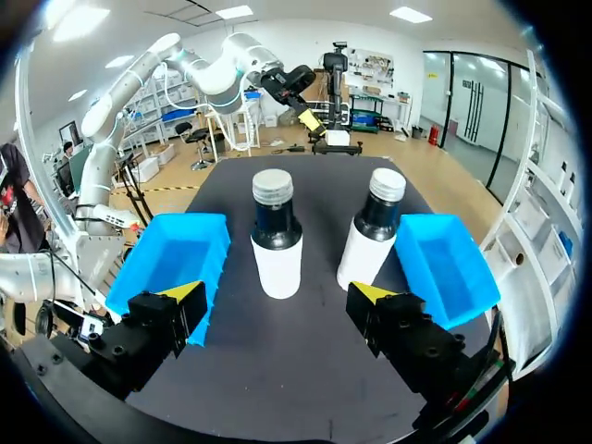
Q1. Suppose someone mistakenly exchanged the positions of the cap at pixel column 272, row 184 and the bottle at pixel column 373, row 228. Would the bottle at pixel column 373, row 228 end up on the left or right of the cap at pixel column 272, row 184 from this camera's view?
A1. Left.

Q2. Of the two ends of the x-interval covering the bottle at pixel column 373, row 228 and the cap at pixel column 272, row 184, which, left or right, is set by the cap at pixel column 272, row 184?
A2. Left.

